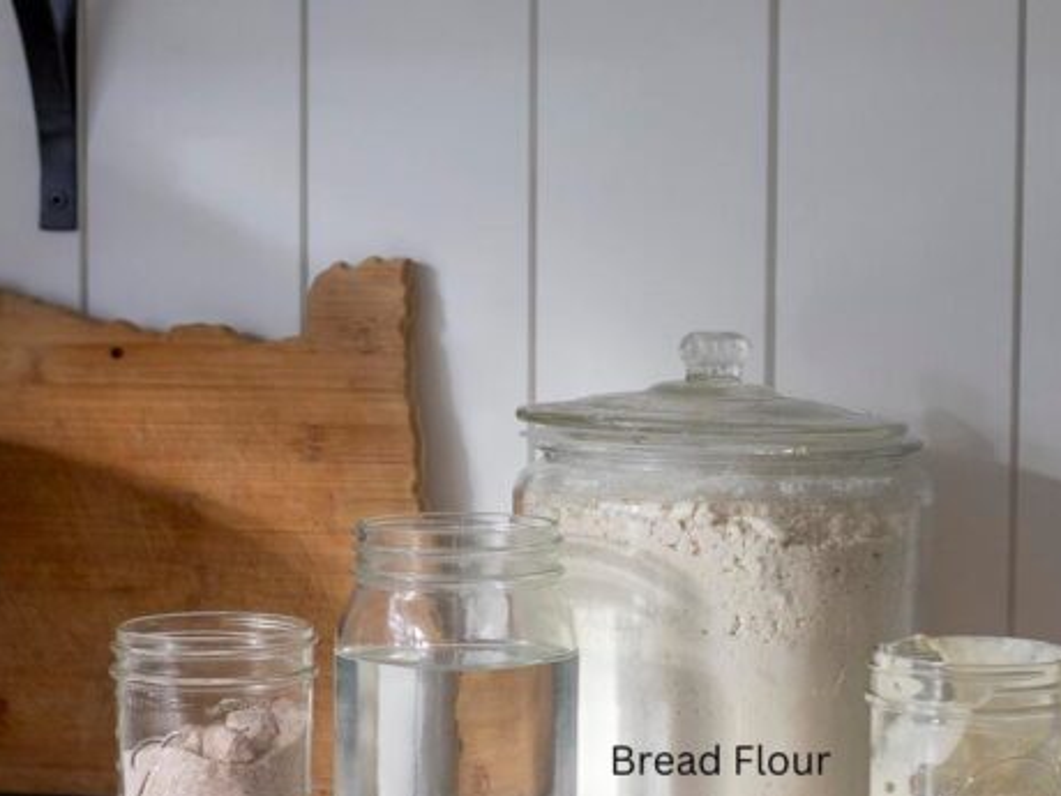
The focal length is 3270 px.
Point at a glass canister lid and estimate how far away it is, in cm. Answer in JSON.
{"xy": [718, 411], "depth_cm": 139.3}
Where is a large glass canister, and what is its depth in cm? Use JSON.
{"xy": [727, 624], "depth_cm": 136.8}
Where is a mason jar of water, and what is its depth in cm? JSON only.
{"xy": [455, 734], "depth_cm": 138.4}
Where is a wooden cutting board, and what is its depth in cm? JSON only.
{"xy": [132, 487], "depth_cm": 155.6}
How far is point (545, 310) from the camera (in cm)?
153.1
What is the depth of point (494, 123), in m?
1.528
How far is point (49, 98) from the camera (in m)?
1.558
